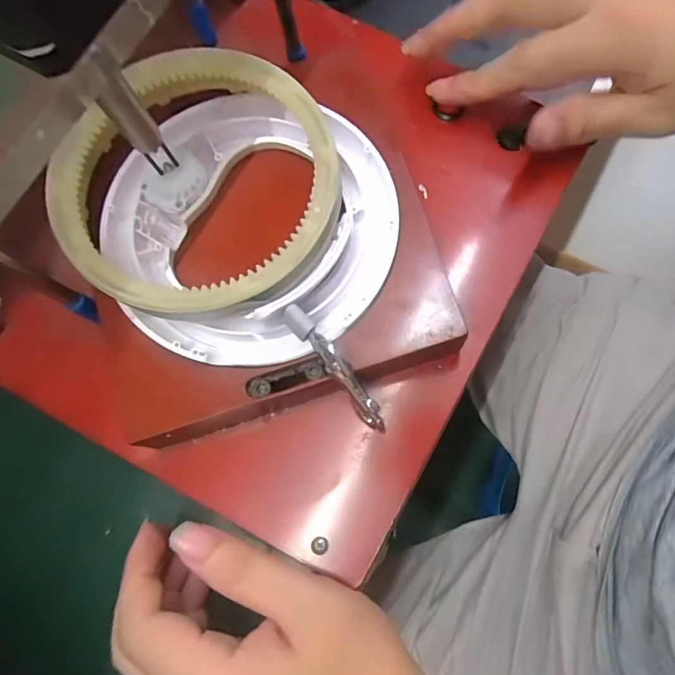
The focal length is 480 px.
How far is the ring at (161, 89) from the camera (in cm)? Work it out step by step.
Endpoints: (45, 182), (341, 182)
Actual size ≈ 12.6 cm
Apparent size = 341 − 45 = 296 px
Depth = focal length × actual size ÷ apparent size = 480 × 12.6 ÷ 296 = 20.4 cm
